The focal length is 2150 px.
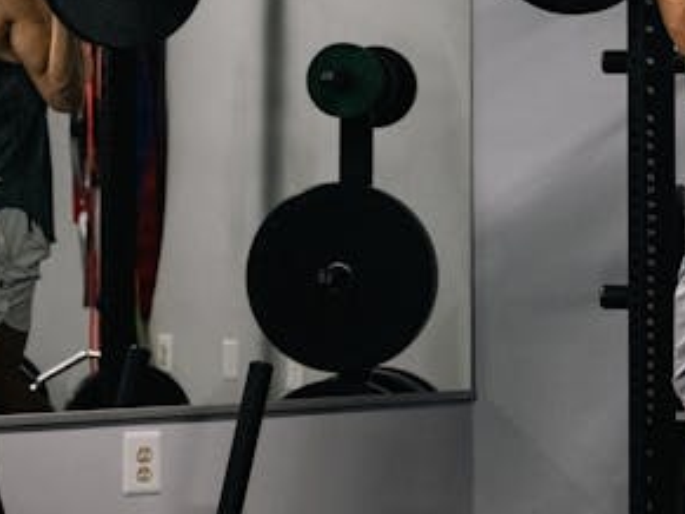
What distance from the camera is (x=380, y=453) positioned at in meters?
4.53

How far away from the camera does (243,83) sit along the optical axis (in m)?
4.81

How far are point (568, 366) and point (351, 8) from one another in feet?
3.07

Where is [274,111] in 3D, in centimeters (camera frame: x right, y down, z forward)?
(-15, -33, 483)

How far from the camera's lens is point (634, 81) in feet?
11.2

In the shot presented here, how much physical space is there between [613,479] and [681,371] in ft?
4.43

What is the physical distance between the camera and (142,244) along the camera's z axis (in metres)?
4.69

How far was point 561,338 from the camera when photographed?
4545 mm

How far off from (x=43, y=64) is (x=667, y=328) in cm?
143

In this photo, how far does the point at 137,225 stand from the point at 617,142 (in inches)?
40.4

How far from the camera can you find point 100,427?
13.9 feet

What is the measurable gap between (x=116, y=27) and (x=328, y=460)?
1040 mm

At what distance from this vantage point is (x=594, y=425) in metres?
4.51

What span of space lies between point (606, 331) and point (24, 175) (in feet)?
4.08

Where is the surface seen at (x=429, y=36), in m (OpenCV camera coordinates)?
(0.19, -0.48, 4.67)

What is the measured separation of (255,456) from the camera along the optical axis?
4.28 metres

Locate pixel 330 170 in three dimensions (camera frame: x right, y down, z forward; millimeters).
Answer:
(-26, -191, 4782)

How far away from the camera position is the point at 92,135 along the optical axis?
422cm
